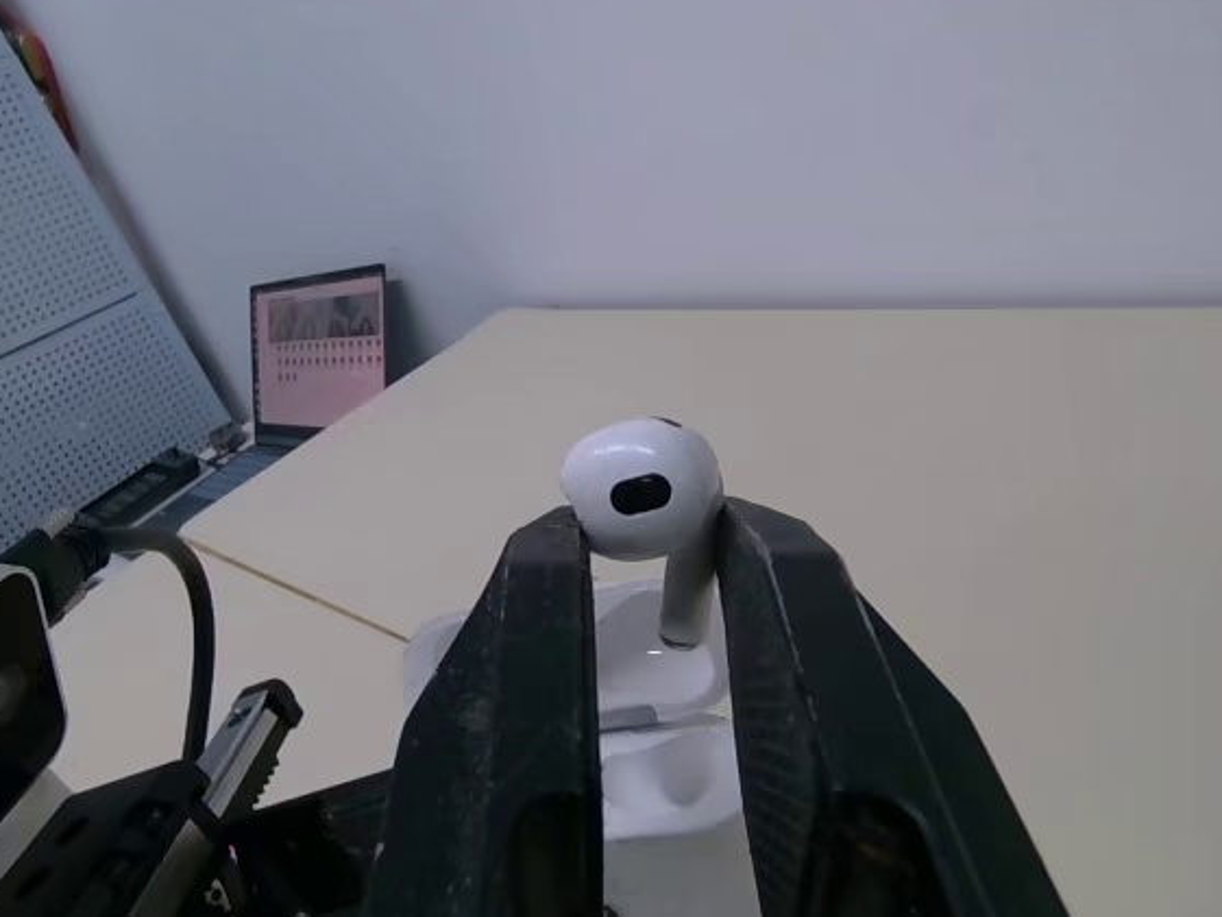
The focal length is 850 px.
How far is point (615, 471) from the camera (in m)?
0.095
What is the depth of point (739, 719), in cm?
8.0
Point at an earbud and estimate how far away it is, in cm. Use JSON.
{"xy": [643, 480], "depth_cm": 9.5}
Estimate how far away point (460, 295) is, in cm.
91.6
